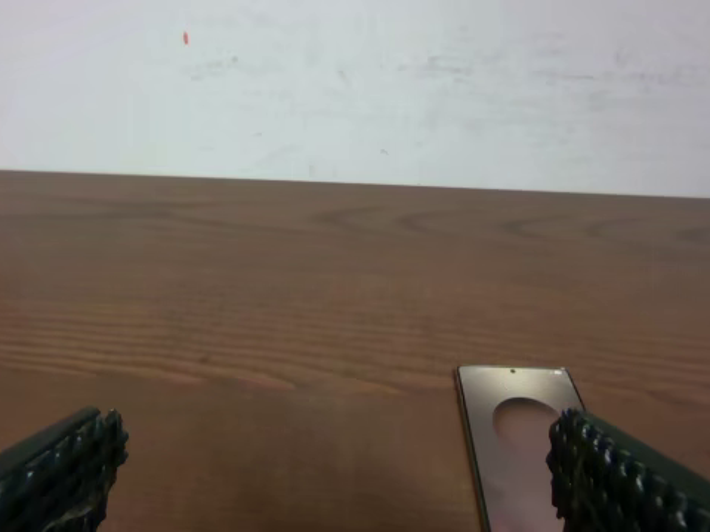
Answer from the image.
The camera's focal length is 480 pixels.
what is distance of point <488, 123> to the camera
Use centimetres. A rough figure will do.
56 centimetres
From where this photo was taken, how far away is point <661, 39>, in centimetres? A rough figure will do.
53 centimetres
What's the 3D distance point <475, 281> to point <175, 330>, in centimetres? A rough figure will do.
26 centimetres
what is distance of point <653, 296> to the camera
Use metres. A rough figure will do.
0.43 metres
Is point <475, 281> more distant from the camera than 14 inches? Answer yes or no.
yes
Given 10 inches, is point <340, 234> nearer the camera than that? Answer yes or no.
no
